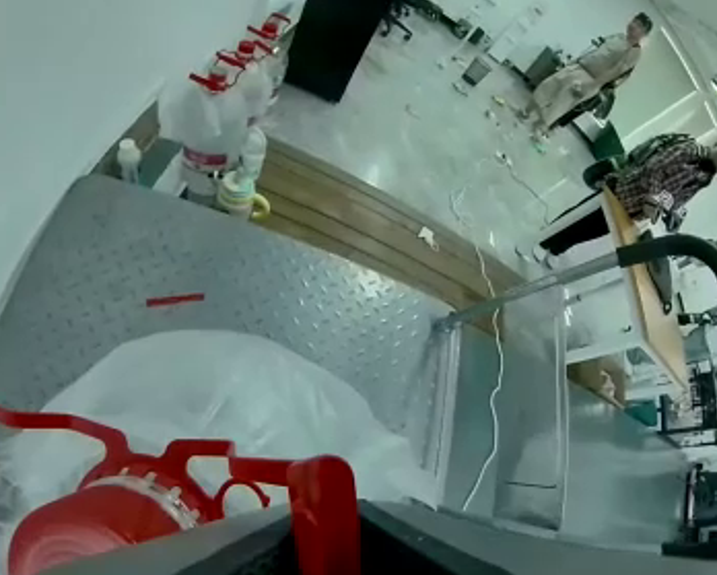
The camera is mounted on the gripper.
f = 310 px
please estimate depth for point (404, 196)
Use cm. 179.7 centimetres
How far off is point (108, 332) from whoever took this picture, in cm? 48.9 centimetres
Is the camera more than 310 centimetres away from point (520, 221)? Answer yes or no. no
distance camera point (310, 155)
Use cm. 144.8 centimetres
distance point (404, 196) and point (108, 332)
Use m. 1.618 metres
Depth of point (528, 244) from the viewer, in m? 2.286 metres
